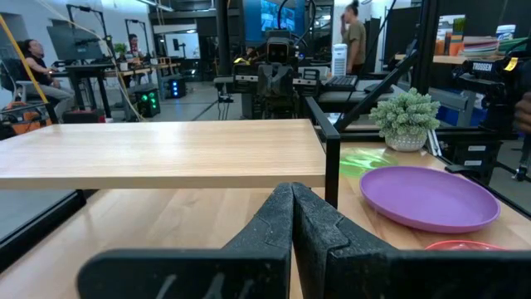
<question>Which way is the purple plate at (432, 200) from the fingertips, left or right, and how far? No need to be exact. Tell me briefly.</question>
<answer>Maybe 25 cm right.</answer>
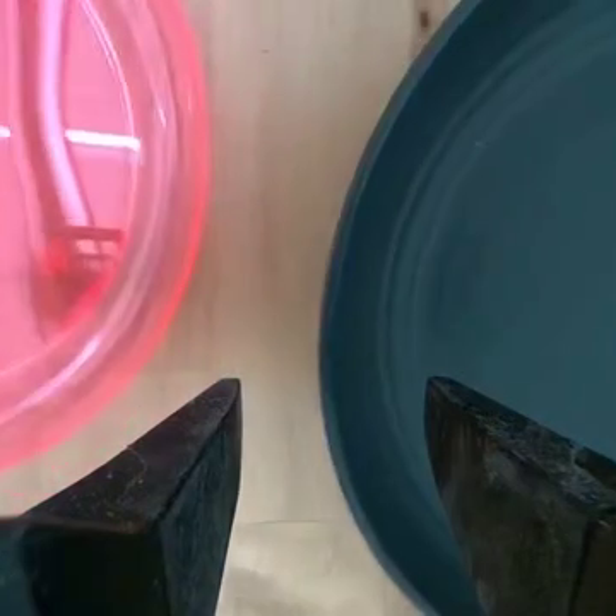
<question>Which way is the dark teal plate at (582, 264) from the fingertips, left or right, and how far? No need to be exact. Tell me briefly.</question>
<answer>Maybe 6 cm right.</answer>
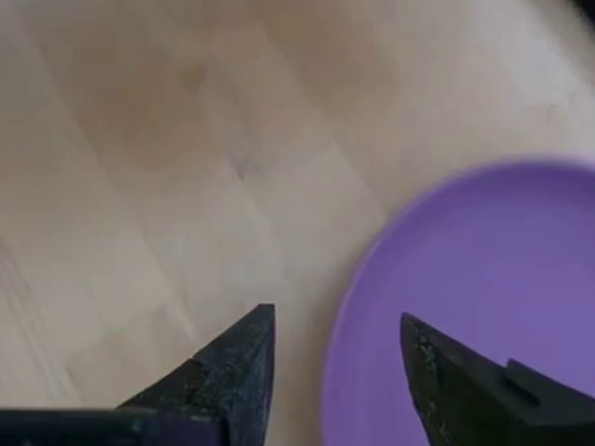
<question>Which way is the purple plate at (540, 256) from the fingertips, left or right, and how far? No need to be exact. Tell me briefly.</question>
<answer>Maybe 10 cm right.</answer>
